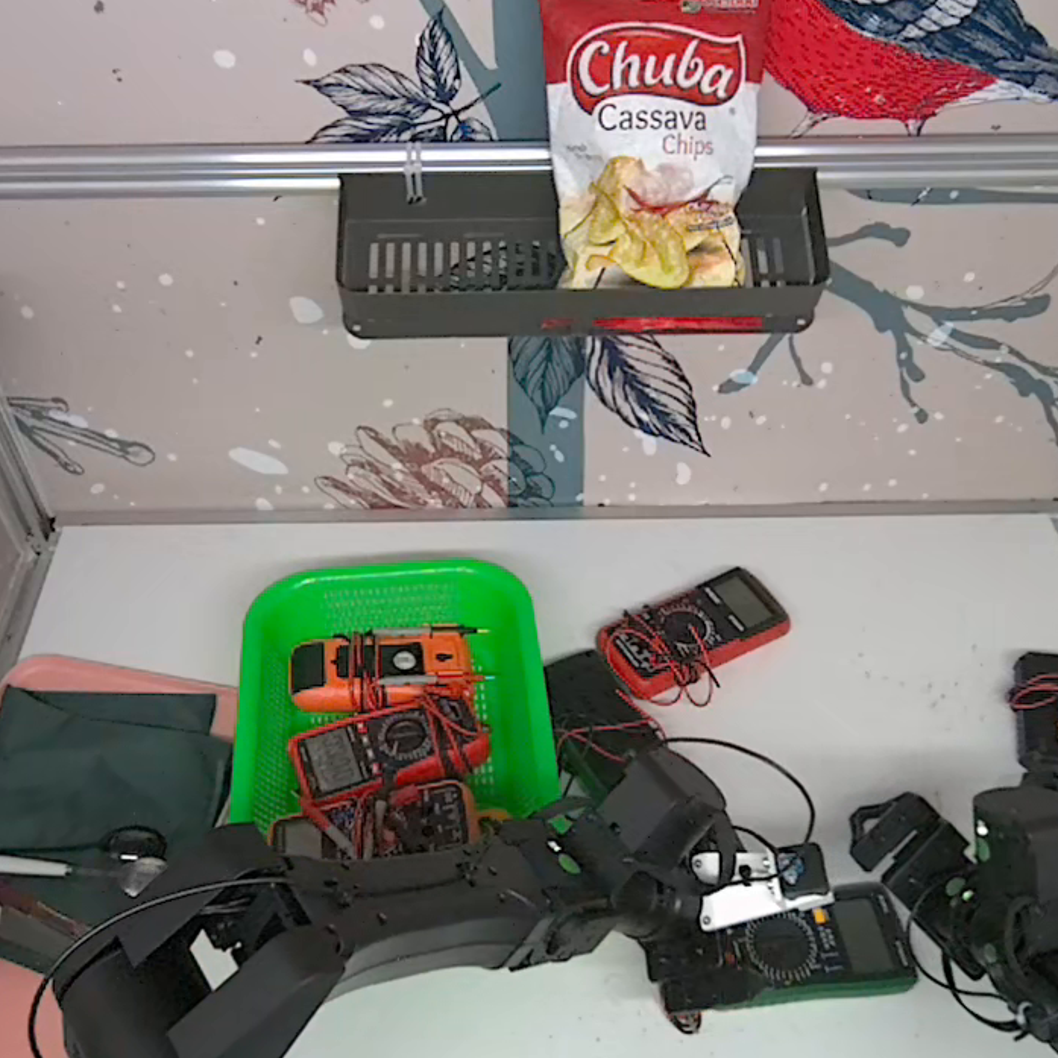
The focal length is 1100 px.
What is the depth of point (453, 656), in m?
1.060
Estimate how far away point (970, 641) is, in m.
1.110
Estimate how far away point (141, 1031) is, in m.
0.478
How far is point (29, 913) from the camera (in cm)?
92.8
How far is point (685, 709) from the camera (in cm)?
104.0
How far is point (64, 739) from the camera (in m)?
1.038
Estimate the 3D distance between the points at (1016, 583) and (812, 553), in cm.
21.1
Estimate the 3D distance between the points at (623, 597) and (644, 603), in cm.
2.9
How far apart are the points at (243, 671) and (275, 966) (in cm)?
53.0
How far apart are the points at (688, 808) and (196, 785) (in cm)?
50.3
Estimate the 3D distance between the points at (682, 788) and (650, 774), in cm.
2.1
